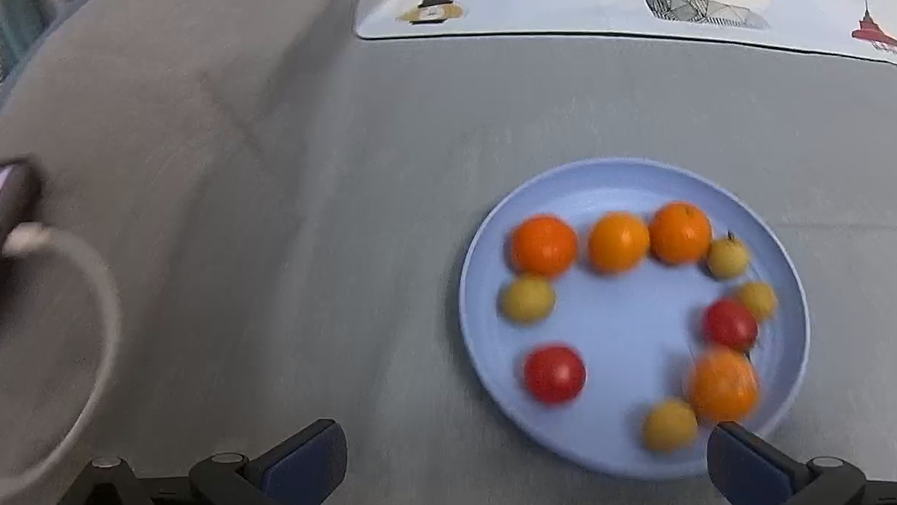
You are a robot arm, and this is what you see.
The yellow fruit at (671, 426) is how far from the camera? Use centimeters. around 26.1 centimeters
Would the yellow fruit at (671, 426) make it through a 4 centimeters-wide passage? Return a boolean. true
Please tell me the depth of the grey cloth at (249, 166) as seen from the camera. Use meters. around 0.273 meters
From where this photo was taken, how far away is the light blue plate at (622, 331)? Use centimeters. around 30.6 centimeters
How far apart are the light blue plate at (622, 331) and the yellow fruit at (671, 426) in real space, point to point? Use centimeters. around 6.6 centimeters
